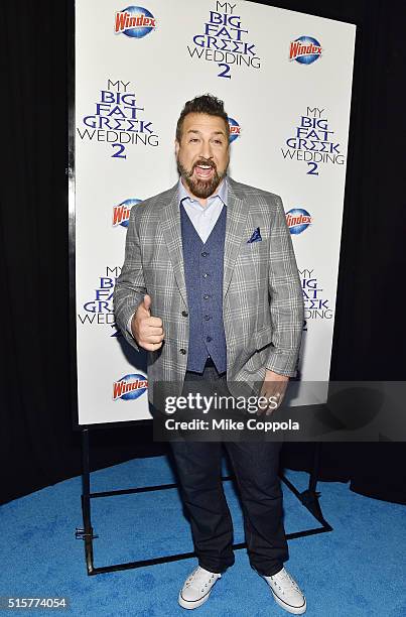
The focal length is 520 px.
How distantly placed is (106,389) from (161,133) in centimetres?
126

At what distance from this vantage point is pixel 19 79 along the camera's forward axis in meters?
2.72

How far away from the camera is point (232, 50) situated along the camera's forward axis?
8.00 ft

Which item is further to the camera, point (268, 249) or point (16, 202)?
point (16, 202)

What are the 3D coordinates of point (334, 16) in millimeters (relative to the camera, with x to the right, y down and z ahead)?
(655, -1447, 2574)

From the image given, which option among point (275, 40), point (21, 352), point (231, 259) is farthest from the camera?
point (21, 352)

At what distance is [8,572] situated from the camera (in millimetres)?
2404

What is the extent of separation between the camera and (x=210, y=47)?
241 centimetres

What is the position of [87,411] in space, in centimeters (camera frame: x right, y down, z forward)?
(-57, 51, 255)

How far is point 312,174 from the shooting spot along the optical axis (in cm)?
266

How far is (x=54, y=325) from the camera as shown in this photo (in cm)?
308

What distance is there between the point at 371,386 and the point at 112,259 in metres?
1.84

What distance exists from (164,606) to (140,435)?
4.53 feet

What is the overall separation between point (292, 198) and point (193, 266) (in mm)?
886

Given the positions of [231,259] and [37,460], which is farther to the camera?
[37,460]

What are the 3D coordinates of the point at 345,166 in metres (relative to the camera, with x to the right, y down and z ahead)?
(0.74, -0.74, 2.71)

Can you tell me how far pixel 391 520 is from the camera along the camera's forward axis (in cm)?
287

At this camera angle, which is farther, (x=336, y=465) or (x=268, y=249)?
(x=336, y=465)

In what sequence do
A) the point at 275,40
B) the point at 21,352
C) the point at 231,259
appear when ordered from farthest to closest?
the point at 21,352
the point at 275,40
the point at 231,259

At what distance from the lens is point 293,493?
10.3 ft

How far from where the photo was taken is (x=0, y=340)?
288cm

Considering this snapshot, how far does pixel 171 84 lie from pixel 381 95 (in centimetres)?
136

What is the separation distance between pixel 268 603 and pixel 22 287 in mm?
2020
